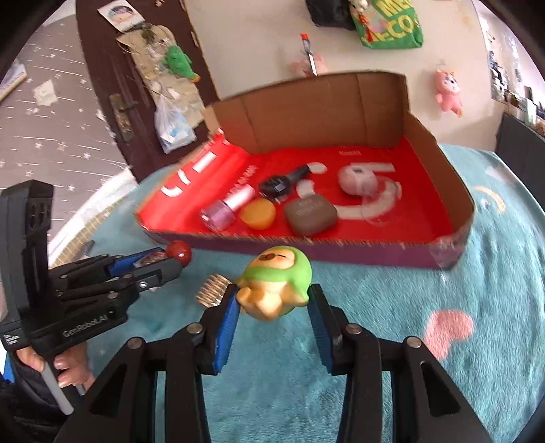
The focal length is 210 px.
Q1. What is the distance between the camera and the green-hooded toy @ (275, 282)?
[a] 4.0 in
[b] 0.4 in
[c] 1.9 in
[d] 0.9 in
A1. a

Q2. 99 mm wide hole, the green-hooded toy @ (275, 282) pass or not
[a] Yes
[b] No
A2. a

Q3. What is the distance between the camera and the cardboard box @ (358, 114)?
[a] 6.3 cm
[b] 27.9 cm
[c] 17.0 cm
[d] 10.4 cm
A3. b

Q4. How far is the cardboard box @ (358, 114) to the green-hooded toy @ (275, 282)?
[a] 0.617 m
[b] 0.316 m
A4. b

